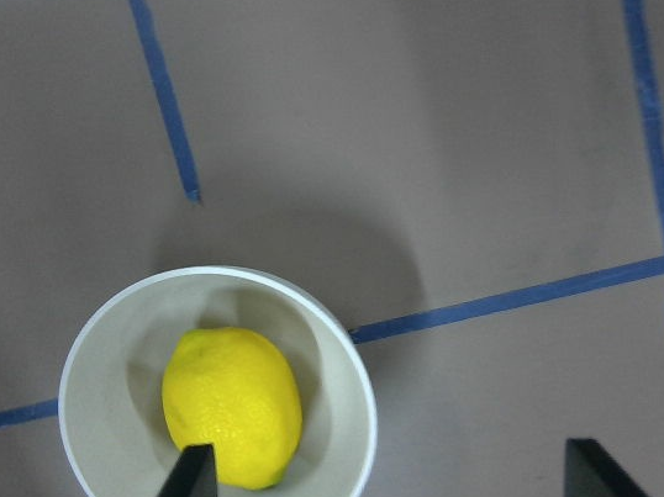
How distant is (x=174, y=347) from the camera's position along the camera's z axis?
330mm

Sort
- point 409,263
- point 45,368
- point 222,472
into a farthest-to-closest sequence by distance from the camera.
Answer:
point 45,368, point 409,263, point 222,472

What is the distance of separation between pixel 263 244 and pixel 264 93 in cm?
8.3

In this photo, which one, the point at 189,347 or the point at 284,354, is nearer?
the point at 189,347

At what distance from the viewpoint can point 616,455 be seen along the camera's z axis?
0.325 m

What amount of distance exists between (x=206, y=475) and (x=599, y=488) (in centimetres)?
8.9

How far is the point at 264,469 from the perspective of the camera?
292mm

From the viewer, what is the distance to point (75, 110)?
319mm

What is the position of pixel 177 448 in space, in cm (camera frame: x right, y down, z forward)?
(-8.7, 11.2, 32.5)

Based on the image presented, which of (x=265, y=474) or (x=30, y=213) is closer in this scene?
(x=265, y=474)

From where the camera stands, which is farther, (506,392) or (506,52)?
(506,392)

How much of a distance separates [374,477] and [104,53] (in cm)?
28.6

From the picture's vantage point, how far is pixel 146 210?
326 mm

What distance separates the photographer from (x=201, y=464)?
134 mm

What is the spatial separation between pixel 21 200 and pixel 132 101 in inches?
3.48

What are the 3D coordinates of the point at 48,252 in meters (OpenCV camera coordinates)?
(-0.164, 0.002, 0.337)

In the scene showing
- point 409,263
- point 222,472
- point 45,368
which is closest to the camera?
point 222,472

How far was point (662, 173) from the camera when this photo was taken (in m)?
0.294

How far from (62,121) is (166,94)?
0.062m

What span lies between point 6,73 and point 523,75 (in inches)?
10.98

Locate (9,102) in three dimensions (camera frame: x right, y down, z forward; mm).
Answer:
(-179, -81, 322)

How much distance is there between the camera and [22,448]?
36.3 centimetres

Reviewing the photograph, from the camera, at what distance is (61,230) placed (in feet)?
1.093
